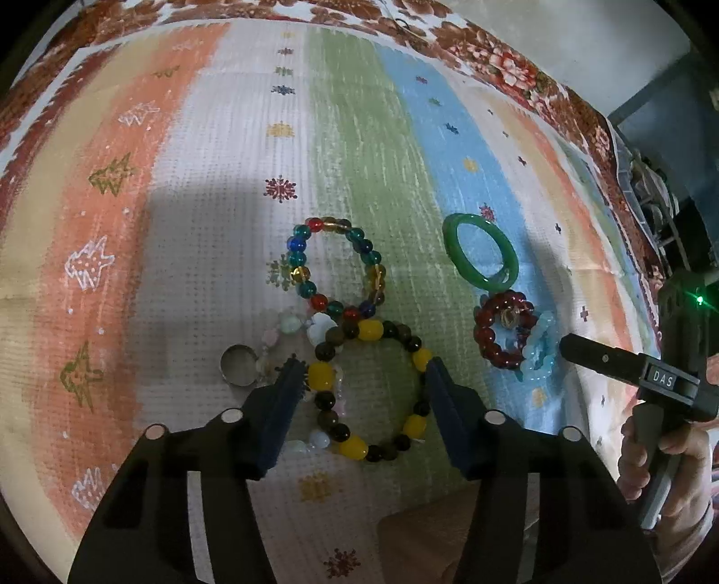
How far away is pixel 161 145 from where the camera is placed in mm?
140

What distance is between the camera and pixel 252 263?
14.6 centimetres

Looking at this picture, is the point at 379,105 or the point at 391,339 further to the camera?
the point at 379,105

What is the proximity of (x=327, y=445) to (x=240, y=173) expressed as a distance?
0.572 ft

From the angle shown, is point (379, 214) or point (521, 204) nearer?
point (379, 214)

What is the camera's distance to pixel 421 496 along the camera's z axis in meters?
0.135

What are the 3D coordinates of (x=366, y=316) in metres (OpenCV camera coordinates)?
(0.001, 0.012, 0.158)

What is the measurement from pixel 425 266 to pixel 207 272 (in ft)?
0.463

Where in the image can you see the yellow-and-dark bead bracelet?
(371, 391)

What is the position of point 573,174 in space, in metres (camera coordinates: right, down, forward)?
(0.484, -0.282, 0.455)

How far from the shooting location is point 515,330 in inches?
8.18

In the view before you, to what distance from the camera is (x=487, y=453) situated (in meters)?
0.062

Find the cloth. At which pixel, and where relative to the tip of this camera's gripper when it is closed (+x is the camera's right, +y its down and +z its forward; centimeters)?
(189, 189), offset (-11.2, -10.3, 1.1)

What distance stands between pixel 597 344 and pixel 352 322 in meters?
0.176

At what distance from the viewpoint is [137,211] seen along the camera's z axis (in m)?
0.124

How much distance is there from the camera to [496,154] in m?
0.296

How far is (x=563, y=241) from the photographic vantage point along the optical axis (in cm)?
29.7

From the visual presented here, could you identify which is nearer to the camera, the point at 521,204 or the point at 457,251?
the point at 457,251

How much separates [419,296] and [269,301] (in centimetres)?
9.5

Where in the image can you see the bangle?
(480, 255)
